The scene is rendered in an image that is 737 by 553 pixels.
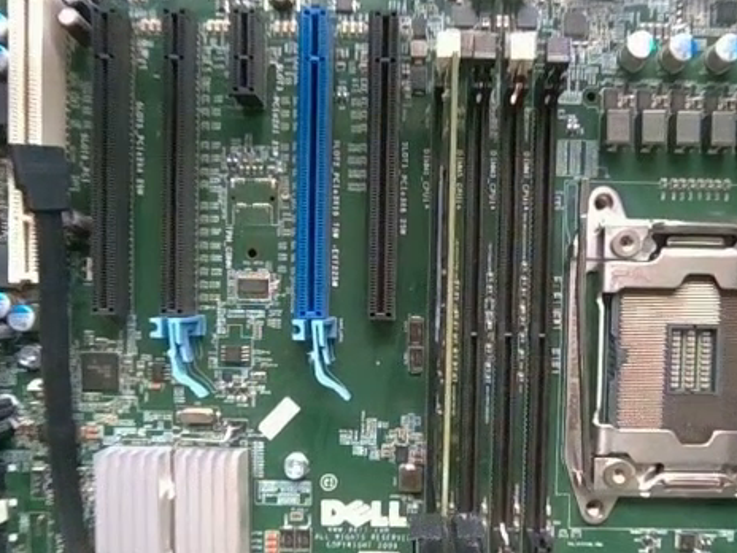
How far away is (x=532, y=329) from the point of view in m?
0.187

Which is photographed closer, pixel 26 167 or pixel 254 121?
pixel 26 167

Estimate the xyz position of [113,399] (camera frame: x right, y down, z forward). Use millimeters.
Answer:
(-80, 39, 198)

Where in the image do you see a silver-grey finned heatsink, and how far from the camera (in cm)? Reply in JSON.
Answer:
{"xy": [170, 517], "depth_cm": 18.7}

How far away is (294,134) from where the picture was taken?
197 millimetres

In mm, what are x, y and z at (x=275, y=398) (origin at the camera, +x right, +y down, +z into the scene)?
(-29, 38, 195)

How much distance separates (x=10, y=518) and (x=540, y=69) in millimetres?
214

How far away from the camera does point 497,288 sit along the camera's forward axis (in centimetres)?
18.9

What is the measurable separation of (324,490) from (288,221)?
84mm

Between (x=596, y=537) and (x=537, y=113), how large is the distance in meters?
0.133

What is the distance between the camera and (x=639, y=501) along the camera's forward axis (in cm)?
18.6

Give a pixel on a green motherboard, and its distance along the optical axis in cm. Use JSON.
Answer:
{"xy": [266, 175], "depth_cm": 19.7}

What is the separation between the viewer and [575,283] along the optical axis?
18.4 cm

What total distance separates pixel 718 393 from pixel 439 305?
0.090 metres

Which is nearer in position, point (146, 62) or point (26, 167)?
point (26, 167)

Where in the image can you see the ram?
[451, 286]

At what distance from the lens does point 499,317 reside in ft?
0.615

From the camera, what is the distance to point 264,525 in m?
0.193

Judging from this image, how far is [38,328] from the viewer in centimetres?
19.6
